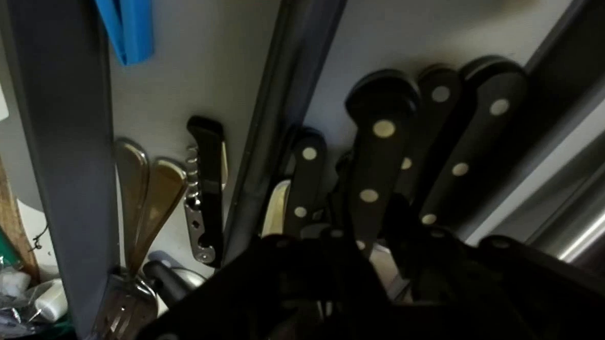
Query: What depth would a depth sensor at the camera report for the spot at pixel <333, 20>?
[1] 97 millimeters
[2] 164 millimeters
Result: 2
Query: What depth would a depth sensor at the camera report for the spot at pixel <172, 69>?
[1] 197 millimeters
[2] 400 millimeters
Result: 1
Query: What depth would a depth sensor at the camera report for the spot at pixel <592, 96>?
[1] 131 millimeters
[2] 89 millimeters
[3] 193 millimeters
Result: 1
